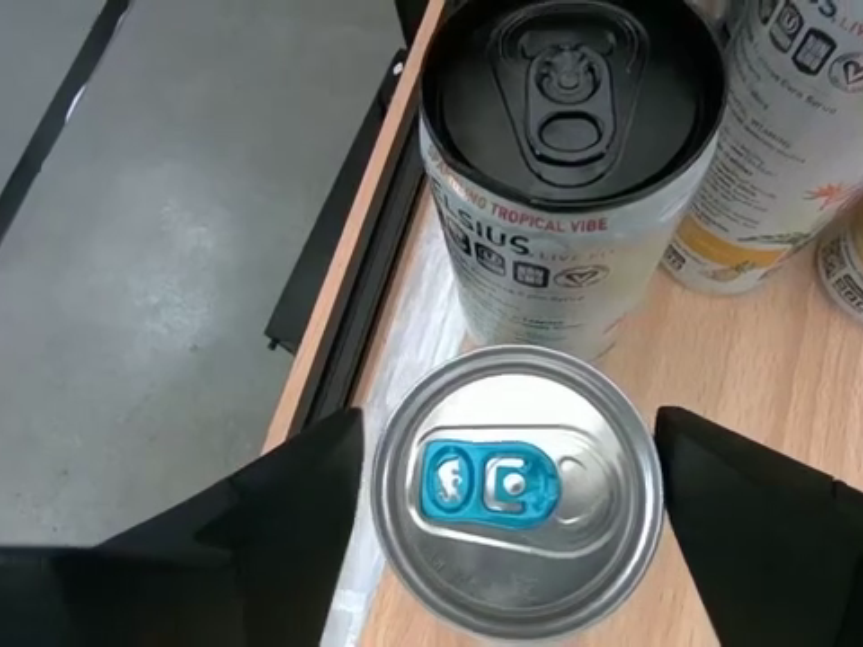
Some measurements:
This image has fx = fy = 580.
Operator: If your eyes travel down the frame, which of the black-topped can at pixel x=569, y=153 or the blue-tab can at pixel x=511, y=493 is the final one they meet?
Robot: the blue-tab can
Operator: If a marble started at the black-topped can at pixel x=569, y=153 and rolled straight toward the left edge of the photo, would it cross the photo's centre line?
Robot: yes
